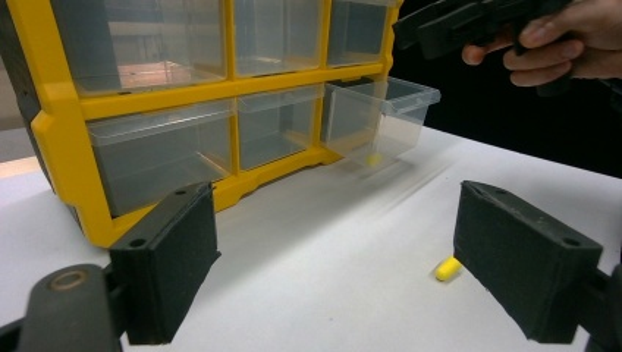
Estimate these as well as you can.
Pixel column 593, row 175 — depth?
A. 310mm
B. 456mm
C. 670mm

B.

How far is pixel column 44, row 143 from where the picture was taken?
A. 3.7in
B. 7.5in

B.

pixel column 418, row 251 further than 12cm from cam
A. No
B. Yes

B.

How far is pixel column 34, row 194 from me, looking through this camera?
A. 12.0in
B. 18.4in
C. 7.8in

A.

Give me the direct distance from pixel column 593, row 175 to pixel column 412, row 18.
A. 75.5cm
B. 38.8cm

B.

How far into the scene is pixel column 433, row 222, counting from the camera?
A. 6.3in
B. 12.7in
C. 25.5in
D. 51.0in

B.

